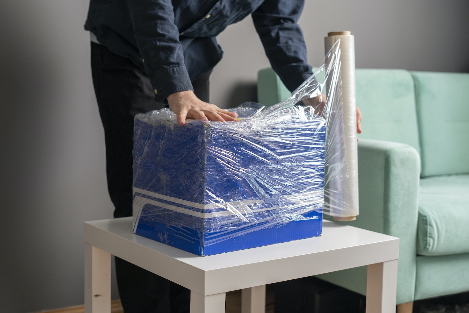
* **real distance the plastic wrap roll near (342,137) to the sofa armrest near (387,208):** 0.49 m.
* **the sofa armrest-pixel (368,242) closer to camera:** Pixel (368,242).
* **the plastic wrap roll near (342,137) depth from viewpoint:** 1.83 m.
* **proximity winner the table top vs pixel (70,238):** The table top.
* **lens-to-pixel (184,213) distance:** 1.57 m.
